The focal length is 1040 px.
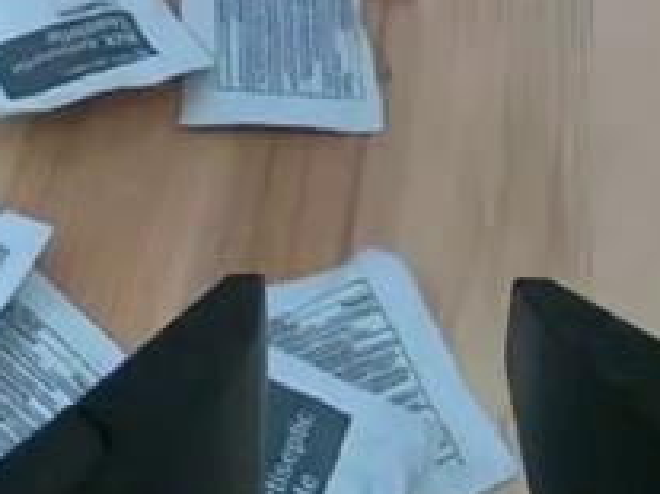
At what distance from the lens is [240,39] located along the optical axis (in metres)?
0.25

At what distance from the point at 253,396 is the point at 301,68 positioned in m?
0.17

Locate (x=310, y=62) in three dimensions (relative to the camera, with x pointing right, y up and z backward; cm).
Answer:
(-0.5, 4.6, -25.0)

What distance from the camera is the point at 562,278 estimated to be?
0.767 feet

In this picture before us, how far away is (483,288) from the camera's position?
0.23 metres

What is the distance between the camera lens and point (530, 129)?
253 mm

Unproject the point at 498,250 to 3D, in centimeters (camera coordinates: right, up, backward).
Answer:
(3.8, 0.0, -23.5)

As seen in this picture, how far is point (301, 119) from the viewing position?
24.3 cm

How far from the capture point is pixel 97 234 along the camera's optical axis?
0.727ft

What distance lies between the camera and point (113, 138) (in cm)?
23.4

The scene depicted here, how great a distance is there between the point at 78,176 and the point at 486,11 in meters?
0.12

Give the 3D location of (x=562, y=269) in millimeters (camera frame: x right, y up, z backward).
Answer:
(52, -4, -235)

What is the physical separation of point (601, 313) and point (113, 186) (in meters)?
0.15

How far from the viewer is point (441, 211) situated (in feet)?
0.78

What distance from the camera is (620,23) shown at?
0.902ft

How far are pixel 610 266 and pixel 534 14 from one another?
0.246 ft
